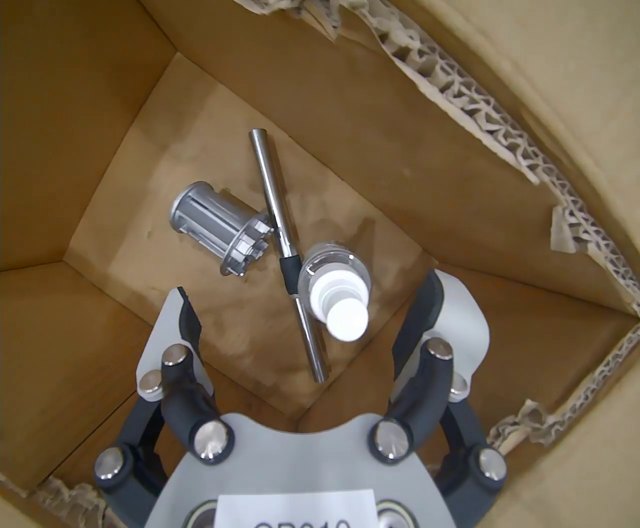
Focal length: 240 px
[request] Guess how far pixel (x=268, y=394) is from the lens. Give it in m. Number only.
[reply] 0.247
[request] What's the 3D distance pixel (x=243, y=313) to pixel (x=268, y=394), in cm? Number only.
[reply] 8.9
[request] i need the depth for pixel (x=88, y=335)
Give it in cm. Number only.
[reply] 18.5
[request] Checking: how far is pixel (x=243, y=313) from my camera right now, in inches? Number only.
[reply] 9.1
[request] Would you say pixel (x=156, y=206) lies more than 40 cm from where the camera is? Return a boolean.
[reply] False
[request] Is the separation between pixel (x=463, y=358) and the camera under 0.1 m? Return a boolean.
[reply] True
